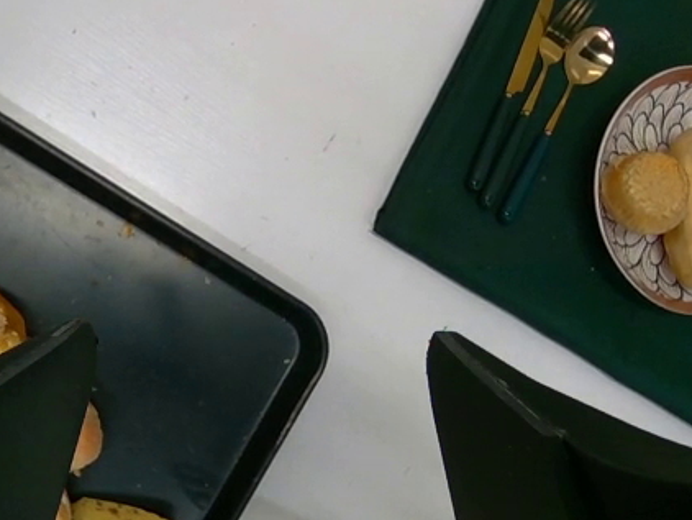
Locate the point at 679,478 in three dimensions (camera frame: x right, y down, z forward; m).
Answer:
(0.033, 0.022, 0.067)

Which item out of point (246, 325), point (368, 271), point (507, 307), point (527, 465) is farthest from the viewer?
point (507, 307)

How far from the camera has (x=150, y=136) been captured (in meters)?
0.439

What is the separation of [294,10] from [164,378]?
284 millimetres

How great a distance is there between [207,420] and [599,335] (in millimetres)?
335

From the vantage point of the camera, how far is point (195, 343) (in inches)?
17.78

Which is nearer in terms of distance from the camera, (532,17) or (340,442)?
(340,442)

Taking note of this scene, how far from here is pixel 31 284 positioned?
1.352 feet

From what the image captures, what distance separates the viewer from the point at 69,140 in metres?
0.420

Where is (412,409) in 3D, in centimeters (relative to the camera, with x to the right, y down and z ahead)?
(5.1, 11.7, 51.3)

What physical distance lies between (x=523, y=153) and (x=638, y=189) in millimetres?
89

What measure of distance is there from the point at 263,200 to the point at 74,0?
18.7cm

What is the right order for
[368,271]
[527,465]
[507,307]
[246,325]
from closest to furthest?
[527,465] < [246,325] < [368,271] < [507,307]

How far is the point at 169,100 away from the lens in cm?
44.4

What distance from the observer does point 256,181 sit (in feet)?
1.530

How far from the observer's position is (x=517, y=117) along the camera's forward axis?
0.532 metres

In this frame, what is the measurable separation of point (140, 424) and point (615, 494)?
41.6cm

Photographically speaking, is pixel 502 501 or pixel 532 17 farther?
pixel 532 17

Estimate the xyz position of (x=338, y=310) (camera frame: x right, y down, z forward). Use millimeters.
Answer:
(-6, 38, 490)

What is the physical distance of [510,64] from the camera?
53.1cm

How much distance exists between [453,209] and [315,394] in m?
0.179

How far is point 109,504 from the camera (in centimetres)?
42.2

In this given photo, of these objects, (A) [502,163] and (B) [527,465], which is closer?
(B) [527,465]
